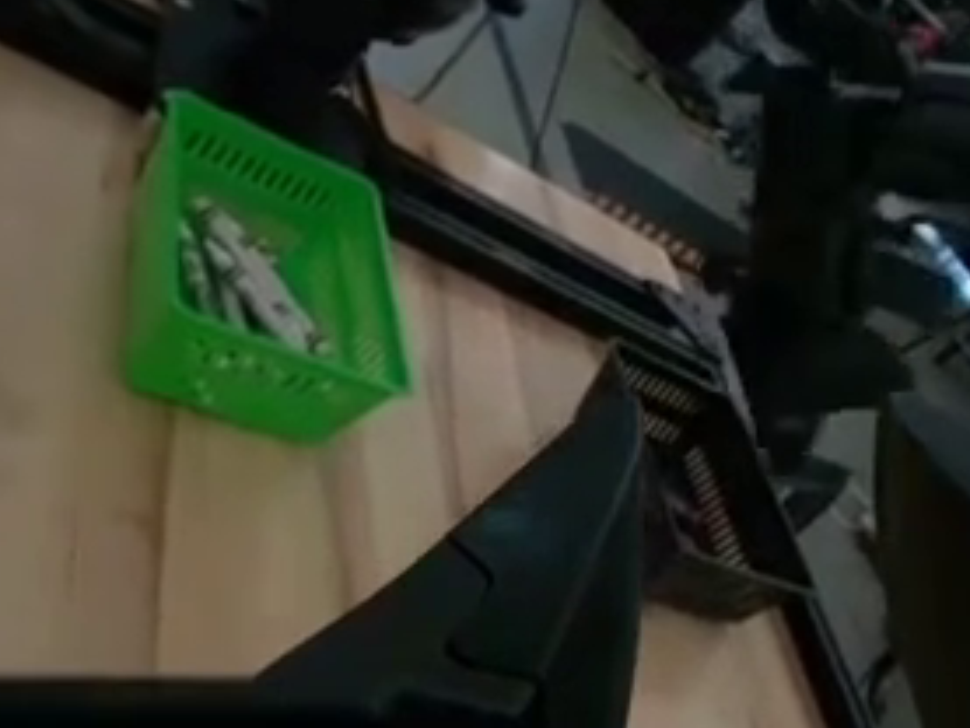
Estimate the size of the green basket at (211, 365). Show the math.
True span ≈ 11.9 cm
Opposite edges: (134, 236), (399, 318)
Span in pixels = √((399 − 134)² + (318 − 236)²) = 277 px
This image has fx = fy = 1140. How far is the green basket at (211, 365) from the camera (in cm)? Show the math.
Depth = focal length × true span ÷ span in pixels = 1140 × 11.9 ÷ 277 = 49.0 cm
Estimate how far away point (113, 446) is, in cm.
42.8
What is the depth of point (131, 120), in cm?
57.9
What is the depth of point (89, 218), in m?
0.51
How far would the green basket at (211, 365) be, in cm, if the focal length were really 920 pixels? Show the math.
Depth = focal length × true span ÷ span in pixels = 920 × 11.9 ÷ 277 = 39.5 cm
